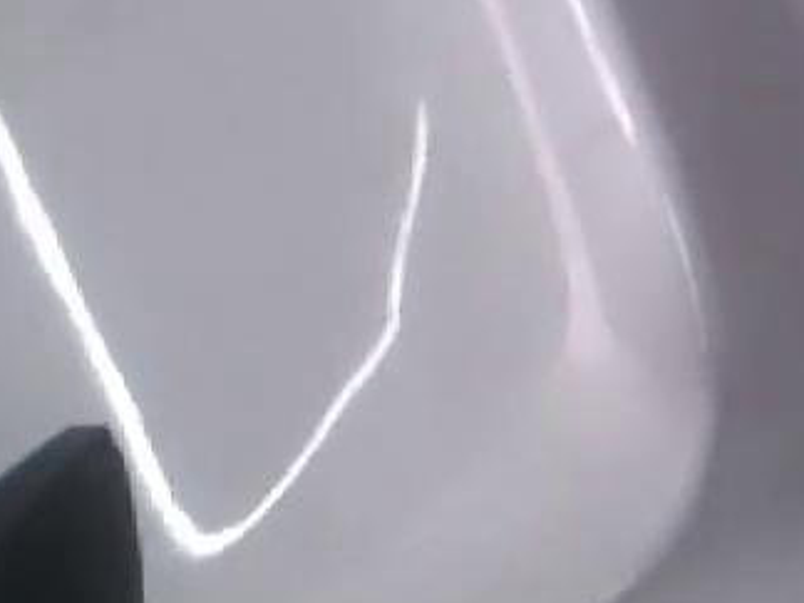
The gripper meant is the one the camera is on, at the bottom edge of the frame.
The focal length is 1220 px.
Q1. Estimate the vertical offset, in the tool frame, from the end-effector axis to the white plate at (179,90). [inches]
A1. It's 1.3 in up.

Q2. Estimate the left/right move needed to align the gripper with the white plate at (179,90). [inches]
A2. About 1.8 in left, I think.

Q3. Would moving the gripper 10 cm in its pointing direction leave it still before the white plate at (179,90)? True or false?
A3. false

